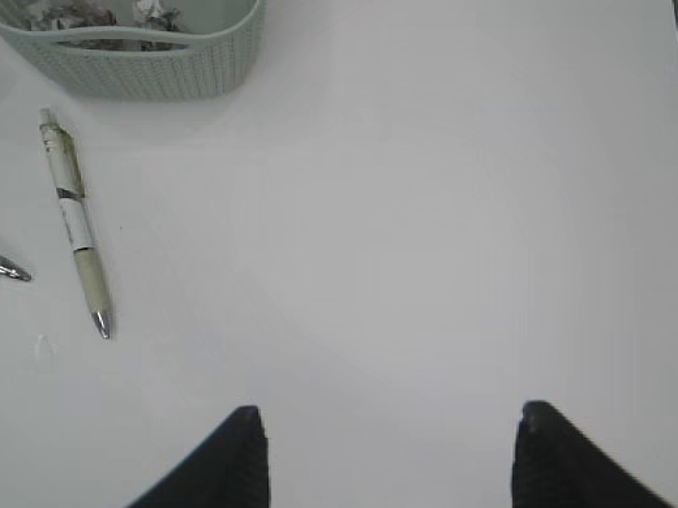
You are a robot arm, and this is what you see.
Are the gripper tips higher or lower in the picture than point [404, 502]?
higher
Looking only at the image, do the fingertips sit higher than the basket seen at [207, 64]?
no
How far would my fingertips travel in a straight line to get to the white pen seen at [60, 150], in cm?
35.9 centimeters
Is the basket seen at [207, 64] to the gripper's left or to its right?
left
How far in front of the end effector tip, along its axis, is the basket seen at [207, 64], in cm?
28.9 centimeters
